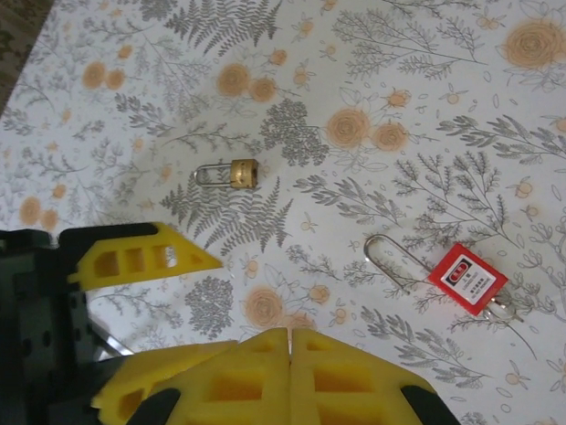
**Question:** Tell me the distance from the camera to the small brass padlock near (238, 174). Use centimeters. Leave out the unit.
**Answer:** 36.5

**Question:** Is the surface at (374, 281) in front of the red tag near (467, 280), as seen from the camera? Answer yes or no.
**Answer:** No

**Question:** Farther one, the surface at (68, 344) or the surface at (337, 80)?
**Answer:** surface at (337, 80)

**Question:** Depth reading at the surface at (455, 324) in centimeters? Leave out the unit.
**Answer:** 29.3

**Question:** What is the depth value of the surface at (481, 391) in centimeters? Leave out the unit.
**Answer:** 28.0

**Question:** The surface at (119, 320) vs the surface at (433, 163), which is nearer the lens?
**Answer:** surface at (433, 163)

